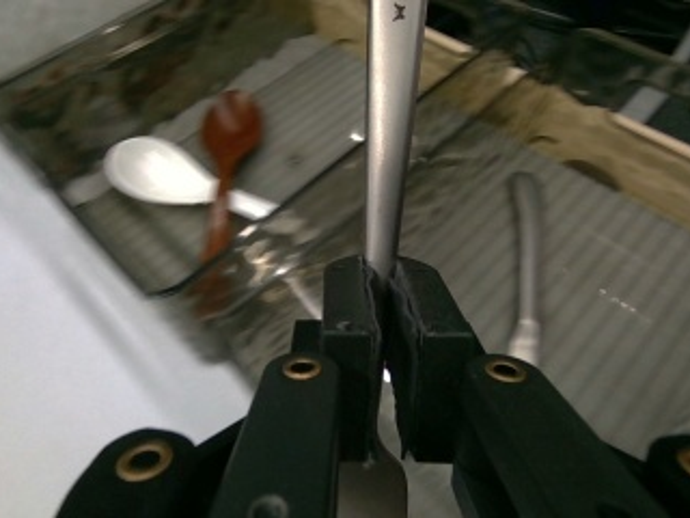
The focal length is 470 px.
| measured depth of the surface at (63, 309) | 254 millimeters. |
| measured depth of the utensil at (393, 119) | 83 millimeters. |
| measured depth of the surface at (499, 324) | 244 millimeters. |
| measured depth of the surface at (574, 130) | 300 millimeters. |
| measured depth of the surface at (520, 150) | 311 millimeters. |
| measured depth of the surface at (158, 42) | 296 millimeters. |
